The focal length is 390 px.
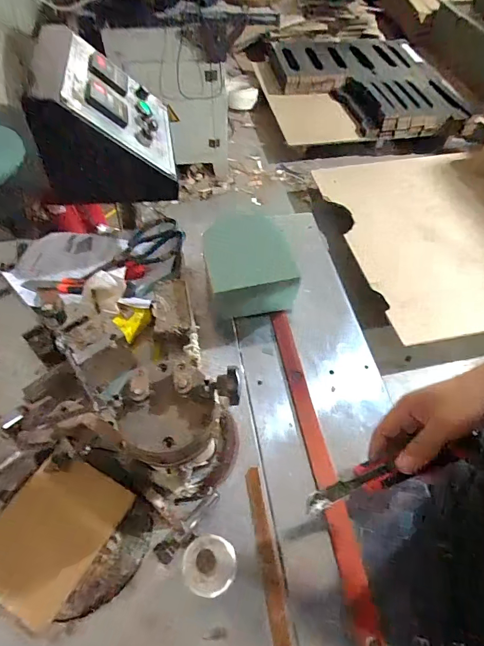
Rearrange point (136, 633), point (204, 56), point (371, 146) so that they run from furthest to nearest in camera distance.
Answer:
point (371, 146) → point (204, 56) → point (136, 633)

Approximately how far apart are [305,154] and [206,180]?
0.644 metres

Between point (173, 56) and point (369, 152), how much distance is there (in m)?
1.367

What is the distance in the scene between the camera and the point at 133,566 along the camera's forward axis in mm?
481

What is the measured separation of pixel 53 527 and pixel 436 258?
5.827 ft

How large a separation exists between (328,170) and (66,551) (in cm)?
225.9

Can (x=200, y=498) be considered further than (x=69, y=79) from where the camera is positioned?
No

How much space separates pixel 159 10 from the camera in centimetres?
143.4

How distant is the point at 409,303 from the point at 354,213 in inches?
22.19

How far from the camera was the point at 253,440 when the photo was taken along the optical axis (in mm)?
577

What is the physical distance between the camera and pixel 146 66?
1.689 m

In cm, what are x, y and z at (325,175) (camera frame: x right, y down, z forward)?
(47.7, -84.6, 226.2)

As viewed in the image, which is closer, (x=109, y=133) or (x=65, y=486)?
(x=65, y=486)

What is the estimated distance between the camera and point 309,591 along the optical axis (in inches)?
24.31

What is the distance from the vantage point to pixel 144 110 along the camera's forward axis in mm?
751

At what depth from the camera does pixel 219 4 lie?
1550mm

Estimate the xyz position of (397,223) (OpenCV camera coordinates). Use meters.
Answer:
(0.768, -0.491, 1.951)

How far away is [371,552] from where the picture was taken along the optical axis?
1.638ft

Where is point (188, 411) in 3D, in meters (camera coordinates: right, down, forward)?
(-0.062, 0.102, 0.451)

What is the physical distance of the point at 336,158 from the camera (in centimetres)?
237.2

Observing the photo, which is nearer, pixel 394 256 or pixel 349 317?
pixel 349 317

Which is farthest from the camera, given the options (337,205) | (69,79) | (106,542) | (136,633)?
(337,205)

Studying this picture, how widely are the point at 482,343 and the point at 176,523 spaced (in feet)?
4.795
